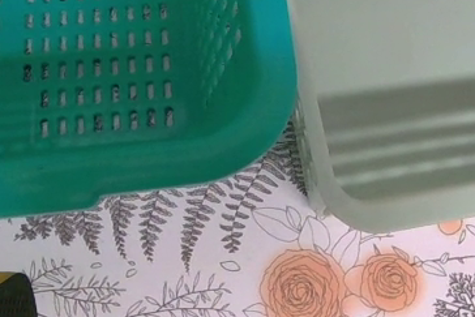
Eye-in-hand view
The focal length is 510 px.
What is the forward (approach-axis) distance from the jaw tips to the teal basket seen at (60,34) in cm? -> About 19.3cm, forward only.
Looking at the image, is the teal basket situated on the gripper's left or right? -> left
